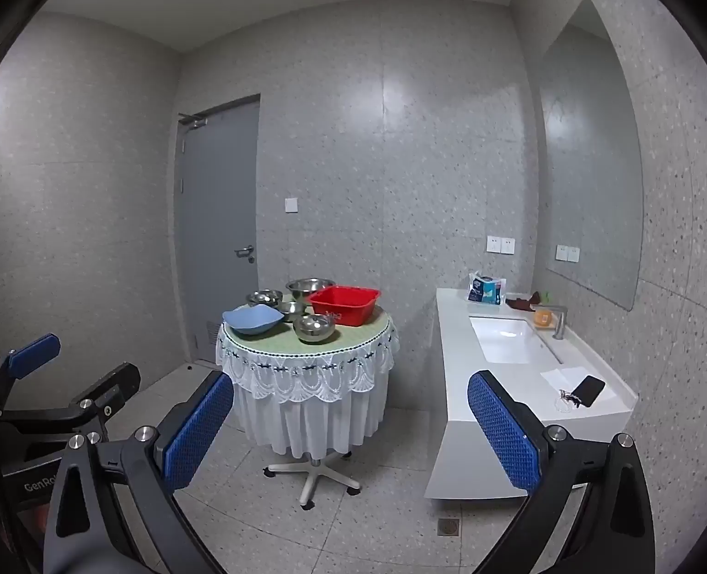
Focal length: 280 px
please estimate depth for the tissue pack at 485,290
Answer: 1367 mm
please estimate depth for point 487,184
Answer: 1358 mm
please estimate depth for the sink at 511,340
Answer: 1091 mm
